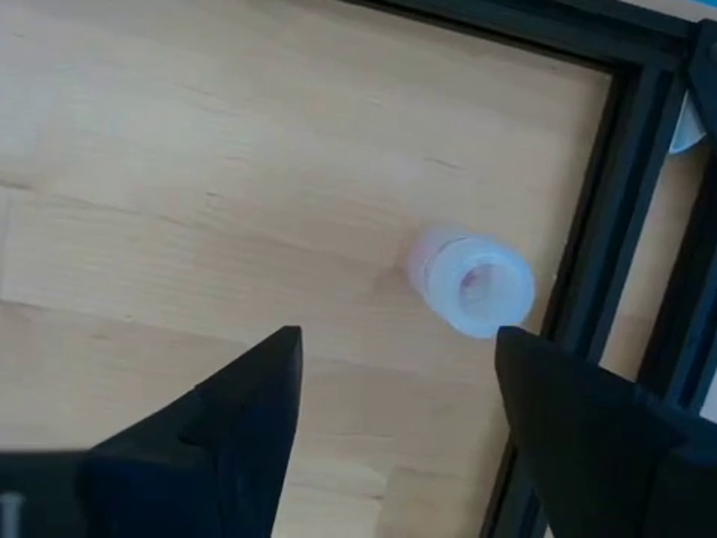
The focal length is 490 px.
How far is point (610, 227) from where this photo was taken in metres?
0.201

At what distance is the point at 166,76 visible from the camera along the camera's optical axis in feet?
0.630

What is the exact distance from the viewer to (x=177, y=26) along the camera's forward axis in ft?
0.621

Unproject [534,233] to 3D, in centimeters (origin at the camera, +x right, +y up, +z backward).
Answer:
(7.8, 1.5, -21.6)

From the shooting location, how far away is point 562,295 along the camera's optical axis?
21.6cm

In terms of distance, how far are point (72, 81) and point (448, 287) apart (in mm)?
165

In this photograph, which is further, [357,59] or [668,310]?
[668,310]

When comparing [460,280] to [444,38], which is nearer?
[460,280]

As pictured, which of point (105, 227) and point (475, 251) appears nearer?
point (475, 251)

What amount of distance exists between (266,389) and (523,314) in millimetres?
106

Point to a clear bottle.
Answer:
[469, 284]

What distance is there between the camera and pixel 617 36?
18.9cm

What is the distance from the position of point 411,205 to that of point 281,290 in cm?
6.7

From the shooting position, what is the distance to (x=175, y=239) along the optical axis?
0.665 ft

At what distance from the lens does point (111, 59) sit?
189 millimetres

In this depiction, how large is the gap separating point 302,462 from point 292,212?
0.114 meters

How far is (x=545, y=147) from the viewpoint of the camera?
8.29 inches

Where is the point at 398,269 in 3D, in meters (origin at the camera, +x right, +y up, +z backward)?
(0.017, 0.000, -0.214)
